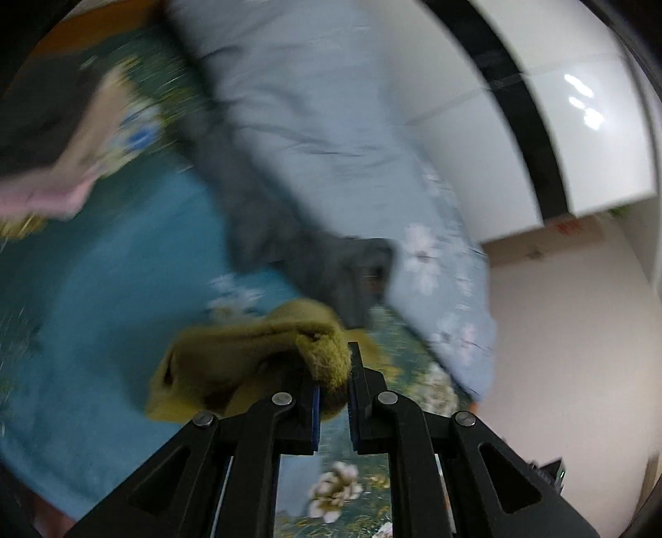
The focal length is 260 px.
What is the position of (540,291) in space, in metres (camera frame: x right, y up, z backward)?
(2.027, -0.091, -1.798)

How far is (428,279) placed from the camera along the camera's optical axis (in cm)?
73.7

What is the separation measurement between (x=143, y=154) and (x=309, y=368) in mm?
445

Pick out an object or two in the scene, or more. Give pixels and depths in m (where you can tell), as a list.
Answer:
- light blue flowered quilt [331, 124]: 0.520 m
- olive-yellow knitted garment [248, 356]
- dark grey garment [290, 232]: 0.421 m
- white wardrobe [579, 124]

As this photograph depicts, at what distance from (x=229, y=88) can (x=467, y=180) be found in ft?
4.311

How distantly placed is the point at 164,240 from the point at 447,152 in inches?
53.52

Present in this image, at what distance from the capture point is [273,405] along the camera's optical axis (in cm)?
7.3

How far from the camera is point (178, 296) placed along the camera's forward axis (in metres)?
0.329

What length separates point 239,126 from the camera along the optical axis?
1.305 feet

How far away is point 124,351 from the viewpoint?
0.254 m

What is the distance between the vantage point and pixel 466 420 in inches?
2.44

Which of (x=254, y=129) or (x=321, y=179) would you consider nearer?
(x=254, y=129)

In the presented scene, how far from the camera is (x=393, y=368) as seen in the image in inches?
24.91

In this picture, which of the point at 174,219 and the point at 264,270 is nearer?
the point at 174,219

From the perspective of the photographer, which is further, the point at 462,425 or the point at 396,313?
the point at 396,313

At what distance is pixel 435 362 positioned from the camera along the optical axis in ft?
2.571

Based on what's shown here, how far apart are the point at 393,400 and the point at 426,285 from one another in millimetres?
708

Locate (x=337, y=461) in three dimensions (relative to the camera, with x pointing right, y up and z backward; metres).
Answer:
(0.019, -0.394, -0.454)
